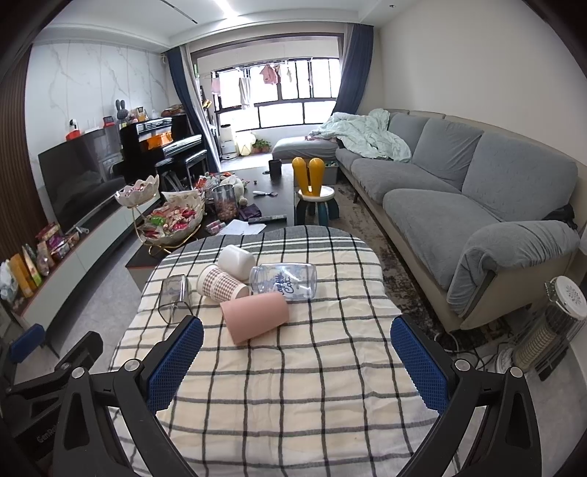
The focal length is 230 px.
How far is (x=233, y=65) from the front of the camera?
301.9cm

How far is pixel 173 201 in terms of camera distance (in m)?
0.892

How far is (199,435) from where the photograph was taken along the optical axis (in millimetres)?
223

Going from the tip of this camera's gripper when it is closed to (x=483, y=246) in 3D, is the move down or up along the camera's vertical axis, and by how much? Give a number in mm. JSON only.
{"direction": "up", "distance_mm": 53}

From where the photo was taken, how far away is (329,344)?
0.354 meters

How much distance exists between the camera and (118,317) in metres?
1.014

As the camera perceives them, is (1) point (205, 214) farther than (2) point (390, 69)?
No

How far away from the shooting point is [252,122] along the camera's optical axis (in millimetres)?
4189

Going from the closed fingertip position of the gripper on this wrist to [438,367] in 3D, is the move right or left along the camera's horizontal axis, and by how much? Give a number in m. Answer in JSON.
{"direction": "right", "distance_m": 0.052}

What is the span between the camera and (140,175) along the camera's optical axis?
79.78 inches

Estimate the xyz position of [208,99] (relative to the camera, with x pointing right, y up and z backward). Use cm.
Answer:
(-172.0, 300.7, -342.7)

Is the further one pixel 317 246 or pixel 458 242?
pixel 458 242

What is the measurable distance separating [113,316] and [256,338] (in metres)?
1.272

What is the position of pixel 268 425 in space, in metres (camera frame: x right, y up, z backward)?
(-0.039, -0.240, -0.245)

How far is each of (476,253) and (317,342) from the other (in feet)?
1.529

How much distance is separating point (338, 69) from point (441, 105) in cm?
308.9

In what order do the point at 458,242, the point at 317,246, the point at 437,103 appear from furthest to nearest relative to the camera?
the point at 437,103 → the point at 458,242 → the point at 317,246

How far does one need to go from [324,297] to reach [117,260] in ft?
6.342

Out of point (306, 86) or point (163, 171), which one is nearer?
point (163, 171)

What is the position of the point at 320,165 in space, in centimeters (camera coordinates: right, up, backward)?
(14.6, 54.3, -132.9)

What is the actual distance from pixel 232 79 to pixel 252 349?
15.985 feet

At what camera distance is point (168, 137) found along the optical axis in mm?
2064

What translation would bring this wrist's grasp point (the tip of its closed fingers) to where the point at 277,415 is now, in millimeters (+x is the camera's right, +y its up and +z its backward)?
(-28, -192, -130)

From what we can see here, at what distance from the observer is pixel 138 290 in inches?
48.07

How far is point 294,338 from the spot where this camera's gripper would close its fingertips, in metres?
0.266

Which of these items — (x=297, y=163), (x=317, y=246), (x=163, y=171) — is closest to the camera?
(x=317, y=246)

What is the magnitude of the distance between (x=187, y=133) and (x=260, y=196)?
2.880m
